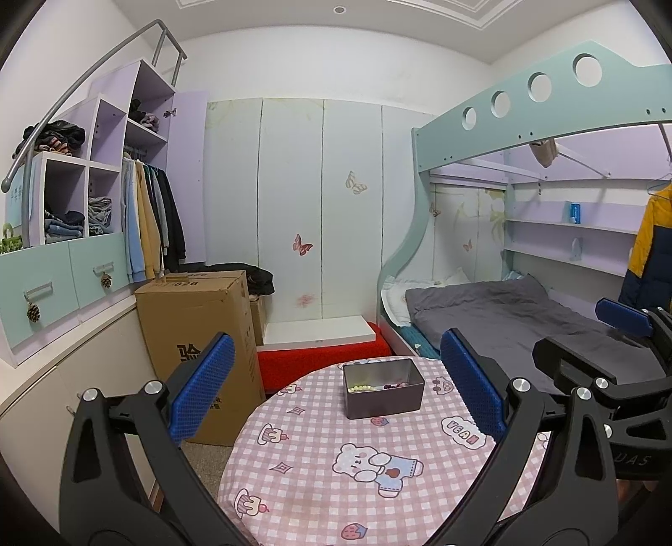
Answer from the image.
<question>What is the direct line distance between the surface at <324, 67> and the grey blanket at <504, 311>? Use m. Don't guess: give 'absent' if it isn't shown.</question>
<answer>It's about 1.94 metres.</answer>
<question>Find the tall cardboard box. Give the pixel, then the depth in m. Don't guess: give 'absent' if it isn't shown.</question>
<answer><197, 332>, 0.85 metres</answer>
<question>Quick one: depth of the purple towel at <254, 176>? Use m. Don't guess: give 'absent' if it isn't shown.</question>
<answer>absent</answer>
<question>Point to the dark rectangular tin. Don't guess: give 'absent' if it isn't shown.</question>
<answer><382, 404></answer>
